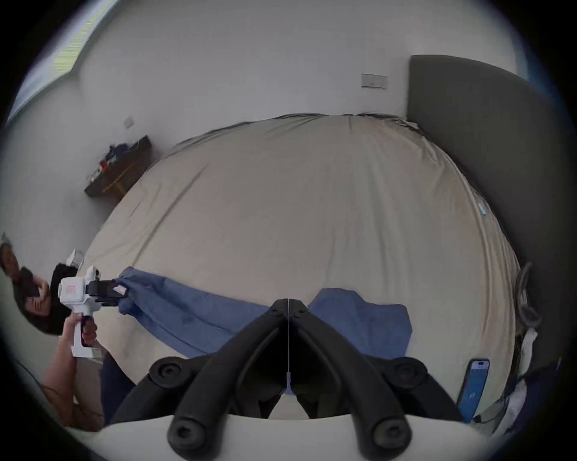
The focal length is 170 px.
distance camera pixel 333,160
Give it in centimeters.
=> 57.1 cm
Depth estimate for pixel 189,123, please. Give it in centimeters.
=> 110.4 cm
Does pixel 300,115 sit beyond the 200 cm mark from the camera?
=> no
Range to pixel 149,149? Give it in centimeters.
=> 123.6 cm
